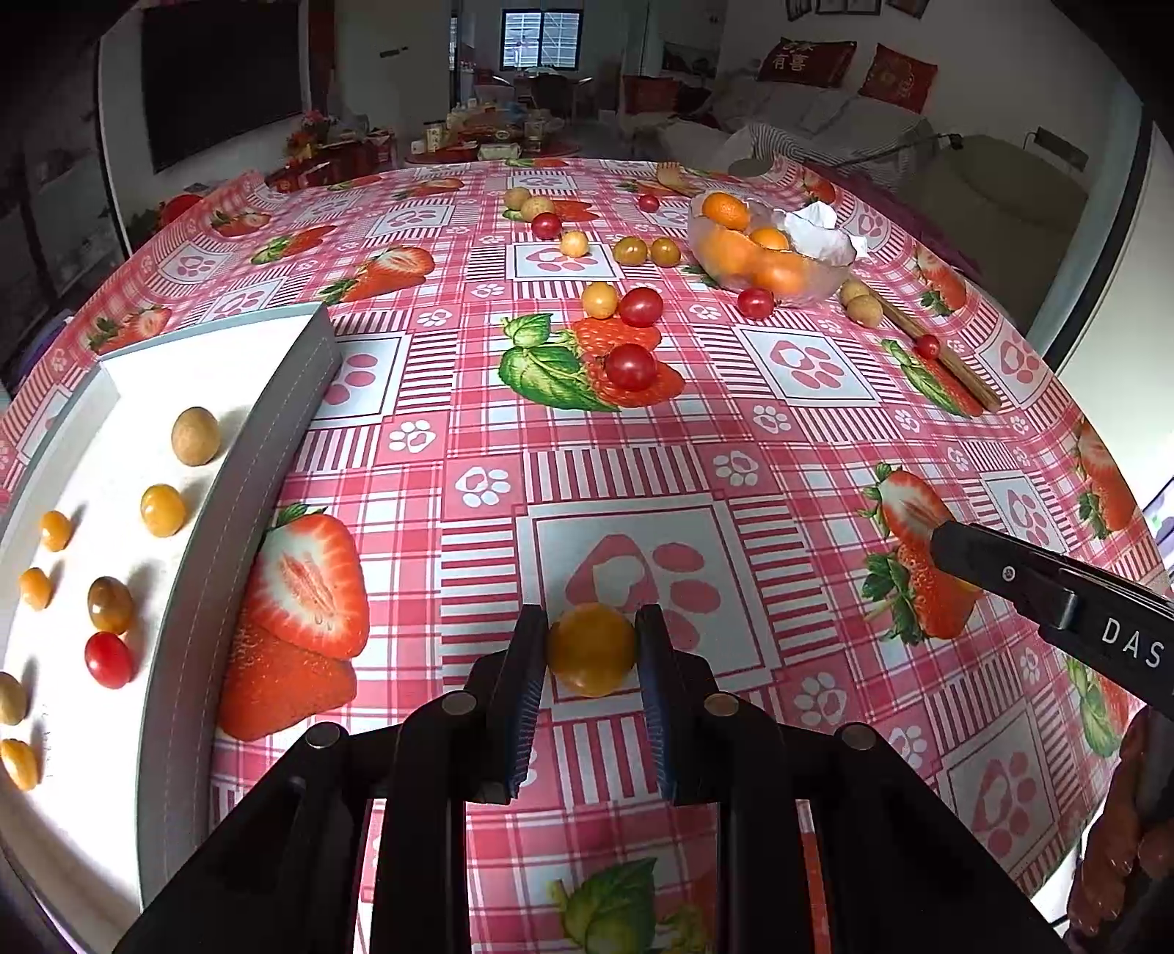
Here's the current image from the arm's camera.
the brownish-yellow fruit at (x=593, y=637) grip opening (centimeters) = 2
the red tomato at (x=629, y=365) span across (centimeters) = 2
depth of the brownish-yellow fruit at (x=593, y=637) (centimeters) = 11
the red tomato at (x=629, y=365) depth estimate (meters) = 0.19
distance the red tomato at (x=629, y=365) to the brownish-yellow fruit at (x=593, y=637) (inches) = 5
